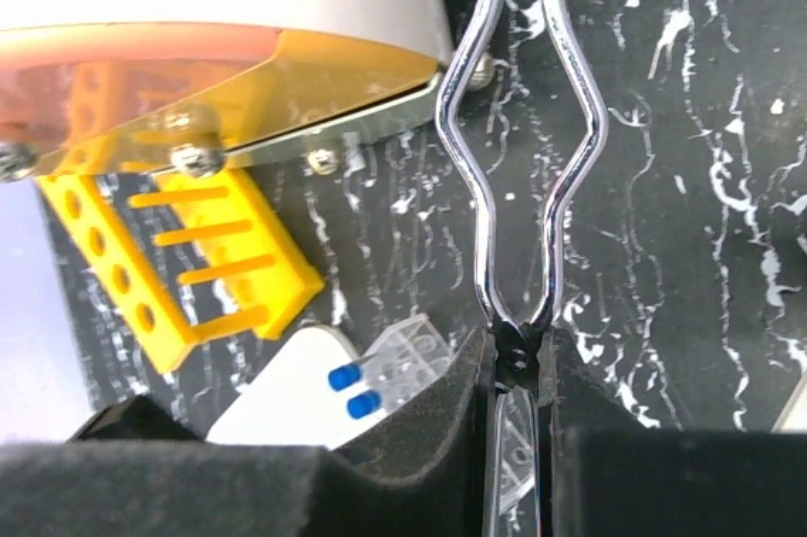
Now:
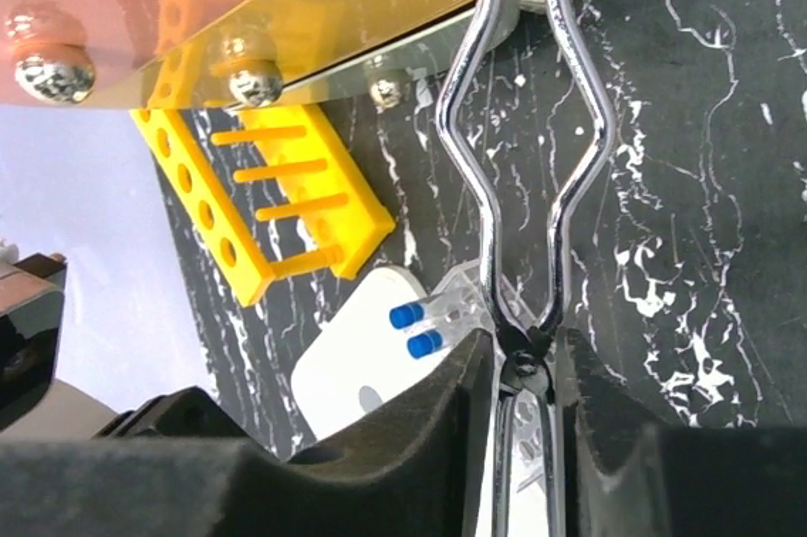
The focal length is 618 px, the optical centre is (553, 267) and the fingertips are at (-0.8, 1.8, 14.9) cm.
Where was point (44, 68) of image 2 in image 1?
out of view
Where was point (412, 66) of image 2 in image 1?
[349, 136]
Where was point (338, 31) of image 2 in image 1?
[267, 105]
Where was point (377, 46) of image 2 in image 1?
[317, 121]
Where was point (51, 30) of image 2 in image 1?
out of view
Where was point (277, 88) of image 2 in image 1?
[221, 160]
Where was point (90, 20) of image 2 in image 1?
[40, 101]
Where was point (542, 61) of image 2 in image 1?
[473, 132]
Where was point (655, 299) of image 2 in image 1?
[585, 351]
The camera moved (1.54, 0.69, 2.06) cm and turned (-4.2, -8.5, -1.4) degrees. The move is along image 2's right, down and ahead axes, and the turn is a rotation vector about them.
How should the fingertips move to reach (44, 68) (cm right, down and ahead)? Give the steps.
In image 1: out of view, so can't triangulate
Estimated depth: about 20.7 cm
Right of the camera: about -17.3 cm
Down from the camera: about -6.8 cm
Offset = (right, down, depth) - fingertips = (-17.3, -6.8, 20.7) - (-0.8, 1.8, 14.9) = (-16.5, -8.6, 5.8) cm
Between the fingers? no
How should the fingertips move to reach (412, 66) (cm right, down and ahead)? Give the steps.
In image 1: (349, 136)
Lens distortion: small
With the camera's turn undone = (349, 136) rotated by (4.2, 8.5, 1.4) degrees = (448, 90)
Parallax in x = 448 - 412 = 36 px
Pixels from centre = 448 - 553 = -105 px
Depth = (focal length * move right - pixels from centre * move ahead) / parallax = (618 * 1.54 - (-105) * 2.06) / 36 = (951.72 - (-216.3)) / 36 = 1168.02 / 36 = 32.4 cm
Right of the camera: about -7.5 cm
Down from the camera: about -10.7 cm
Offset = (right, down, depth) - fingertips = (-7.5, -10.7, 32.4) - (-0.8, 1.8, 14.9) = (-6.7, -12.5, 17.5) cm
Between the fingers? no
